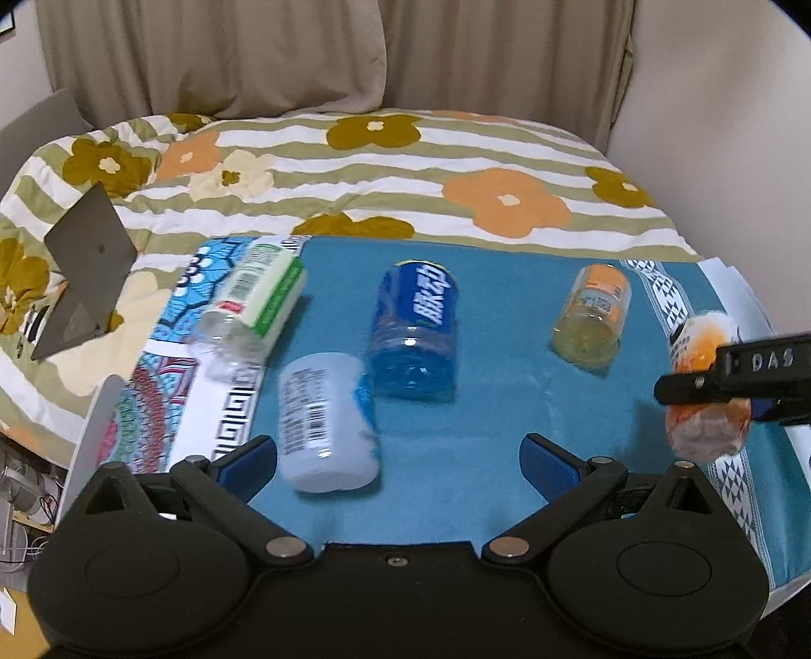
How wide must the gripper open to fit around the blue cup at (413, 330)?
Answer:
5.8 centimeters
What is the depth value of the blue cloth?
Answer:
30.3 centimeters
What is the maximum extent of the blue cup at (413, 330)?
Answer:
10.3 centimeters
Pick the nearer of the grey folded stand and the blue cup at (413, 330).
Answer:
The blue cup
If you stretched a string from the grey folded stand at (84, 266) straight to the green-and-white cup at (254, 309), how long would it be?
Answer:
49.9 centimeters
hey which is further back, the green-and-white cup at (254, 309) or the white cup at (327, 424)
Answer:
The green-and-white cup
